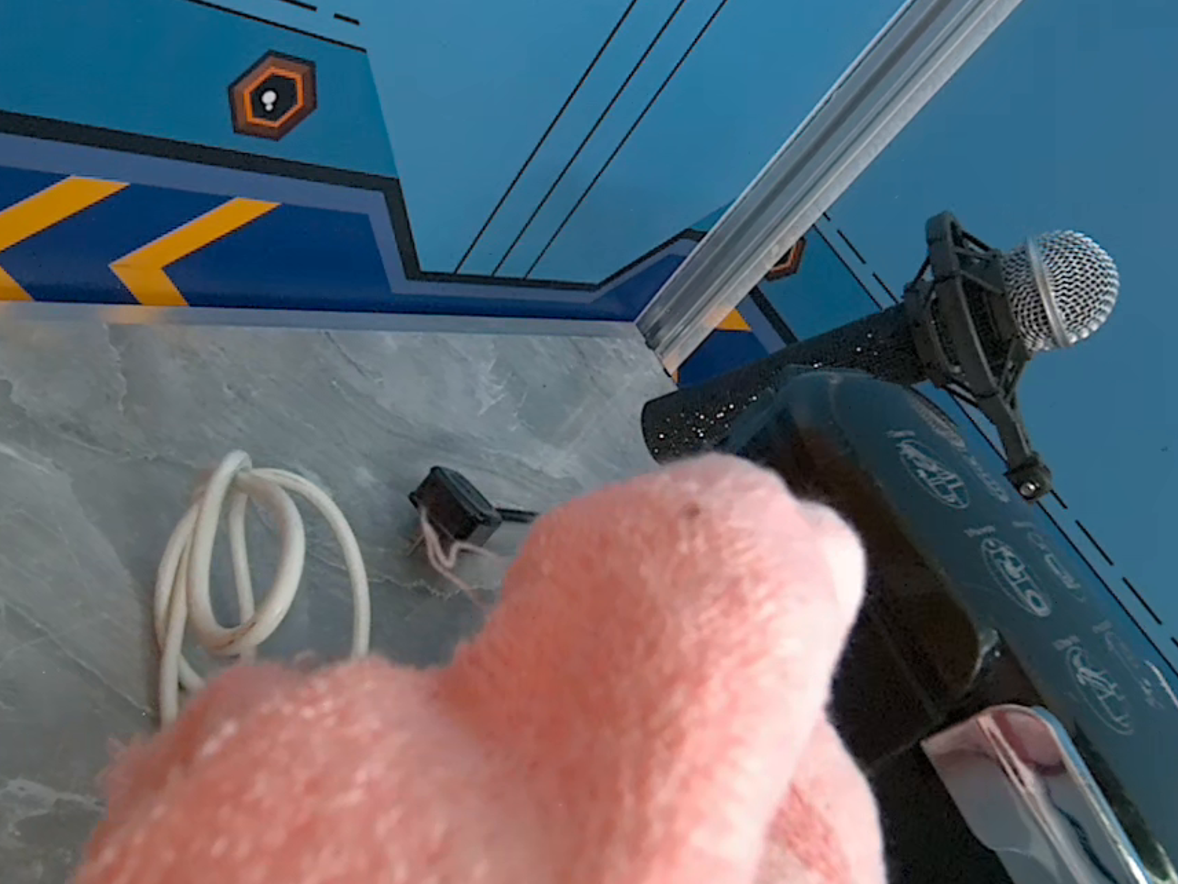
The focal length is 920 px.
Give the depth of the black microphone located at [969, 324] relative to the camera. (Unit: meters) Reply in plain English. The depth is 0.417 m.
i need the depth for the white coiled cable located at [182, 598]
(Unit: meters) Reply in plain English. 0.377 m, roughly.
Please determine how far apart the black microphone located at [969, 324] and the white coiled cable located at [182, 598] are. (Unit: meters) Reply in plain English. About 0.361 m, straight-line.
